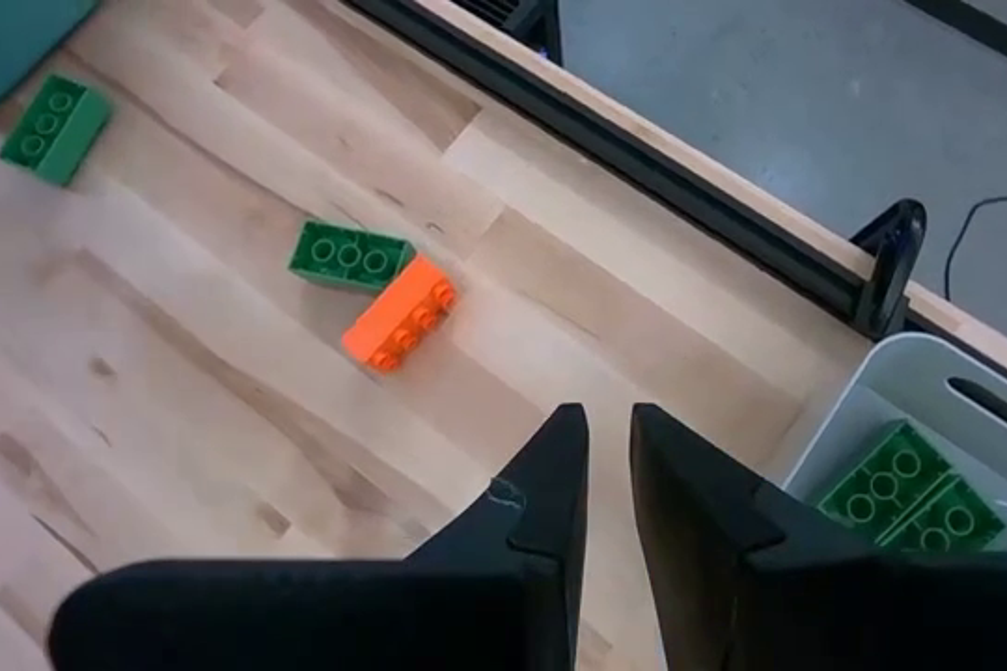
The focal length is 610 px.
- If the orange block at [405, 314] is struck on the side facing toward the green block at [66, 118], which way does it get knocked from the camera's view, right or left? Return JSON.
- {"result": "right"}
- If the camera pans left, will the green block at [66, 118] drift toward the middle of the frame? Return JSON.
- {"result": "yes"}
